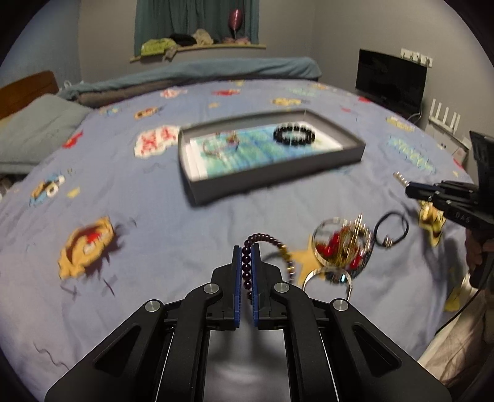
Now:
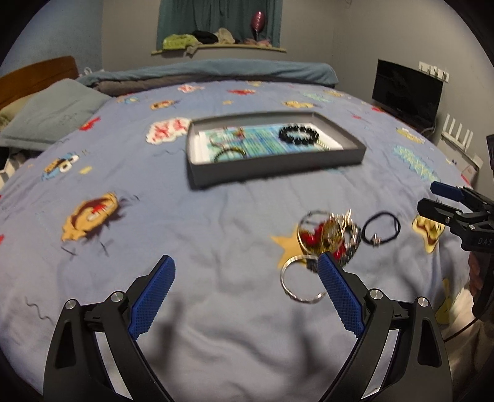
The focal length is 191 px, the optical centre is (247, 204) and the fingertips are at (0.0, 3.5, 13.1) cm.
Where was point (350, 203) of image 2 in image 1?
[358, 205]
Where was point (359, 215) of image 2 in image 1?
[369, 218]
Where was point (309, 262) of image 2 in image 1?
[328, 275]
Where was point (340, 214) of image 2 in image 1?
[353, 220]
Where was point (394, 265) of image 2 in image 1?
[406, 264]
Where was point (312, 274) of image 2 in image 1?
[331, 287]
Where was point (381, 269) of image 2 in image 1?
[395, 270]
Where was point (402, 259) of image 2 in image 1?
[412, 257]
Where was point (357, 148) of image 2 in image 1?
[357, 146]
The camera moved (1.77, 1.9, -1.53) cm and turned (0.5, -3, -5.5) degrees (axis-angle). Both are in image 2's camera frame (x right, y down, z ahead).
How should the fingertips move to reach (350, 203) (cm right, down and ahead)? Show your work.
Match in image 1: (358, 205)
Lens distortion: too large to triangulate
Depth by eye ≈ 21.8 cm
Right of the camera ≈ 13.2 cm
Down from the camera ≈ -0.2 cm
Offset = (right, down, depth) − fingertips = (13.2, -0.2, 21.8) − (0.0, 3.5, 13.1) = (13.2, -3.7, 8.7) cm
Between the fingers? no
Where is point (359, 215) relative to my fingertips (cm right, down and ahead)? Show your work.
Match in image 1: (369, 218)
Lens distortion: too large to triangulate
Depth by eye ≈ 20.2 cm
Right of the camera ≈ 13.6 cm
Down from the camera ≈ 1.3 cm
Offset = (right, down, depth) − fingertips = (13.6, 1.3, 20.2) − (0.0, 3.5, 13.1) = (13.6, -2.2, 7.1) cm
Between the fingers? no
